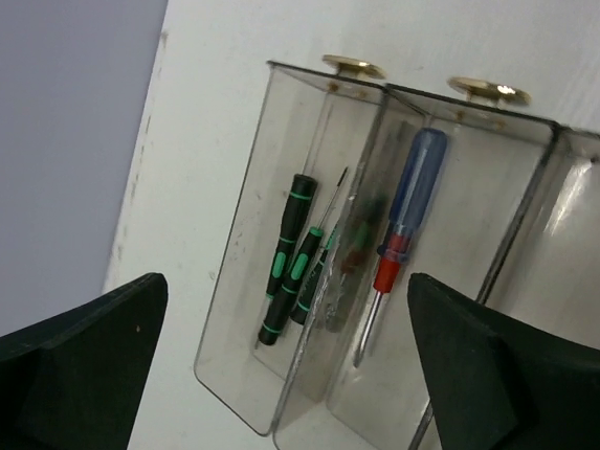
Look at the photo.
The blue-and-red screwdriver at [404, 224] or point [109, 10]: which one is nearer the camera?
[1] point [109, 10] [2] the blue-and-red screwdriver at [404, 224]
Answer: [2] the blue-and-red screwdriver at [404, 224]
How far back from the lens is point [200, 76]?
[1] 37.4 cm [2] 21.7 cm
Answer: [1] 37.4 cm
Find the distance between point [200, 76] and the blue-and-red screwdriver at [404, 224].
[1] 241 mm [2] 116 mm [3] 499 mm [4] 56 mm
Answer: [1] 241 mm
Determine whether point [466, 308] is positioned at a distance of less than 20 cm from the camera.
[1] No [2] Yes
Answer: [2] Yes
